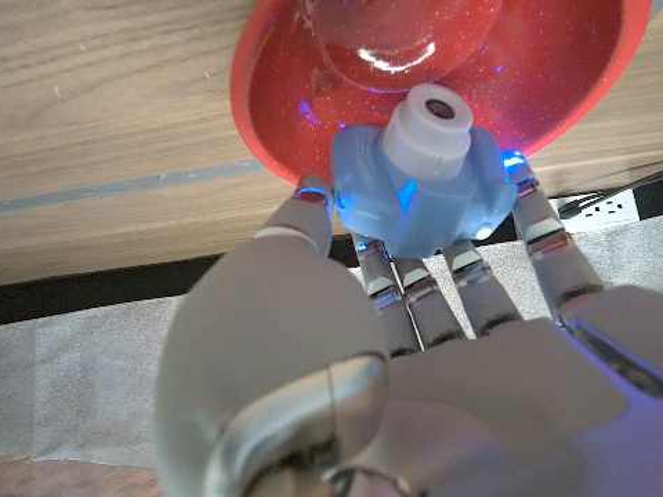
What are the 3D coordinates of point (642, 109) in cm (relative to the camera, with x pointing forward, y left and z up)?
(22.5, -25.5, 10.5)

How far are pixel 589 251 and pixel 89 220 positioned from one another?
631mm

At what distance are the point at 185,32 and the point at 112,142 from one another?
0.390 ft

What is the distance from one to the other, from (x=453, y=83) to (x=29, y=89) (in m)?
0.23

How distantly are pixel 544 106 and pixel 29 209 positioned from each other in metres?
0.44

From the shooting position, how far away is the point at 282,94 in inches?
6.08

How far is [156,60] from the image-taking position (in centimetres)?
17.3

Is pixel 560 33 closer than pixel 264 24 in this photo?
No

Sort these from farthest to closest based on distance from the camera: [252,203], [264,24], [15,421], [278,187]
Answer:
[15,421], [252,203], [278,187], [264,24]

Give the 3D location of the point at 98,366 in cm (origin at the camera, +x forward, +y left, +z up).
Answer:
(51.8, 35.7, -17.1)

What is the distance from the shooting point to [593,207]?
378 mm

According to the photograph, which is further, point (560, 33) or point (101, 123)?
point (101, 123)

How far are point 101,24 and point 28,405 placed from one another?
1.996ft

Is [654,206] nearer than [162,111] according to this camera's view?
No

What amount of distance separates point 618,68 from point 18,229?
0.52 metres

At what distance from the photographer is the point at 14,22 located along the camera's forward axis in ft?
0.51

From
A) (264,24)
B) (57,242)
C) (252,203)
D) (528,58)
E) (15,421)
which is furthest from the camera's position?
(15,421)

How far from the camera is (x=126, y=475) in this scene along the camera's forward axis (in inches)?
18.72

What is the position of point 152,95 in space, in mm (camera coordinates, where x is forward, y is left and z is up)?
(197, 102, 81)

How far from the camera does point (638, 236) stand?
37.5 centimetres

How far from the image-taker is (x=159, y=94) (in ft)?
0.65

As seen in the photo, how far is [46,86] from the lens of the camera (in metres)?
0.19

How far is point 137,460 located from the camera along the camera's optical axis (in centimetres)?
47.6
